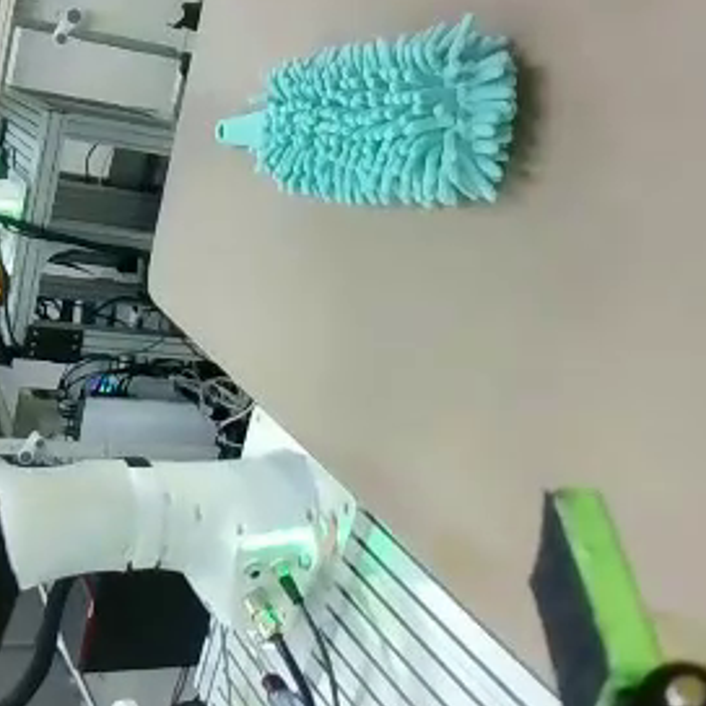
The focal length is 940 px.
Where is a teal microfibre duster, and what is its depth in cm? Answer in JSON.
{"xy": [401, 120], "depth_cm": 59.0}
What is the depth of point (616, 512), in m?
0.43
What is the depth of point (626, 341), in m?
0.44
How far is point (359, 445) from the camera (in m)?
0.65
